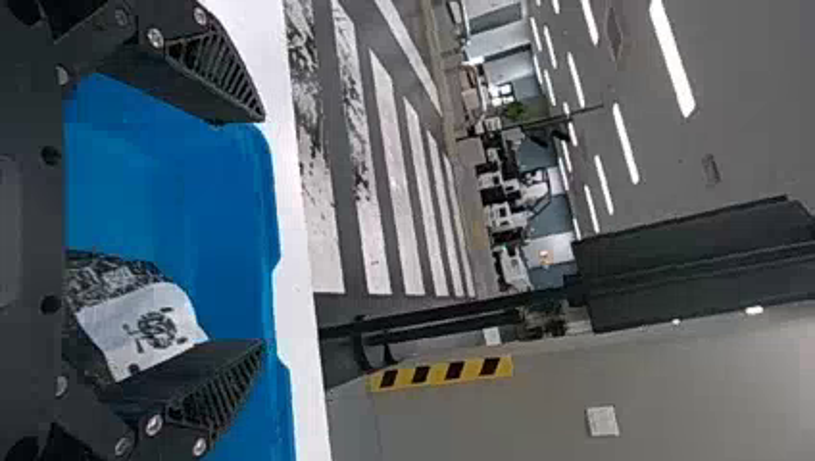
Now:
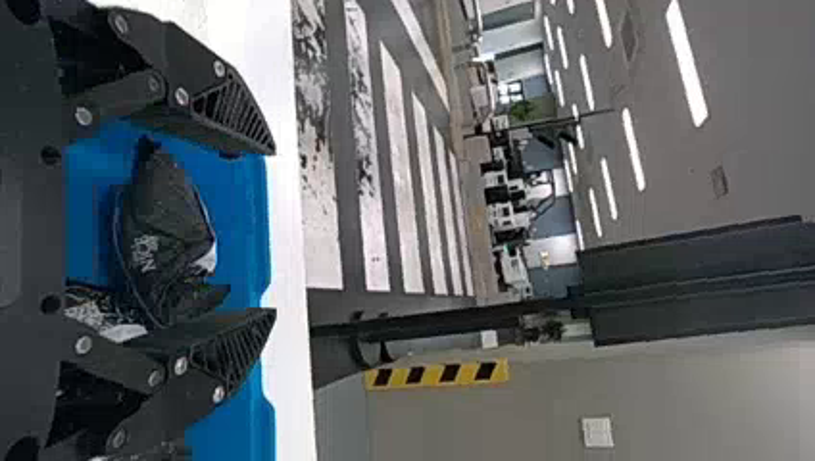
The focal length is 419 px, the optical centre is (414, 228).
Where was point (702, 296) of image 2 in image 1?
[696, 278]
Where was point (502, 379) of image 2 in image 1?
[506, 374]
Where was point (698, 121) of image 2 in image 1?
[687, 113]
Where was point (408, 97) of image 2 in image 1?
[400, 102]
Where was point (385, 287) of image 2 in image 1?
[386, 290]
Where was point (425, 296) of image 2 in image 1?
[426, 298]
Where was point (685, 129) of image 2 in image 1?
[675, 122]
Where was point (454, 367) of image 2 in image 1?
[459, 365]
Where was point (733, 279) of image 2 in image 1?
[724, 260]
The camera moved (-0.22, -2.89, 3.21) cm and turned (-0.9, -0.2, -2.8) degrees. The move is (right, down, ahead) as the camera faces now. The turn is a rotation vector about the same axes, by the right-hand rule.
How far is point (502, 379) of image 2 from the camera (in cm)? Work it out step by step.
In image 1: (506, 374)
Lens distortion: small
Without the rotation = (506, 374) rotated by (0.9, 0.2, 2.8) degrees = (500, 371)
Parallax in y = 371 - 379 = -8 px, too small to triangulate
Depth: about 212.9 cm
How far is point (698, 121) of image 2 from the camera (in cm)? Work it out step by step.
In image 1: (687, 113)
Lens distortion: small
Without the rotation = (687, 113) rotated by (0.9, 0.2, 2.8) degrees = (696, 119)
Parallax in x = 696 - 698 = -2 px, too small to triangulate
Depth: about 383.6 cm
